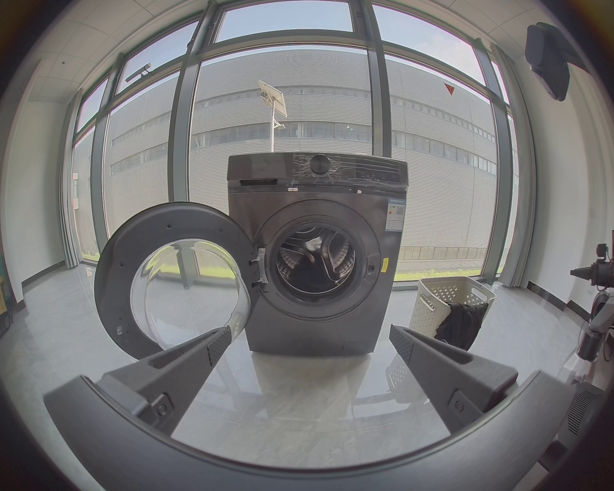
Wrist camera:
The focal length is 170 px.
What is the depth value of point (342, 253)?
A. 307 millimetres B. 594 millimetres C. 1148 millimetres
B

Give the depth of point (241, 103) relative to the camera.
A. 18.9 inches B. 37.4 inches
B

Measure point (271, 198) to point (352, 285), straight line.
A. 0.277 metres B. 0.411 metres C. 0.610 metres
B

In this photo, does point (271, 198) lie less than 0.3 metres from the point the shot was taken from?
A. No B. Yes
A

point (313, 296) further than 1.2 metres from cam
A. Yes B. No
B

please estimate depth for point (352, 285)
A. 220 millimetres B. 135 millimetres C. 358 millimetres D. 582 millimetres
D

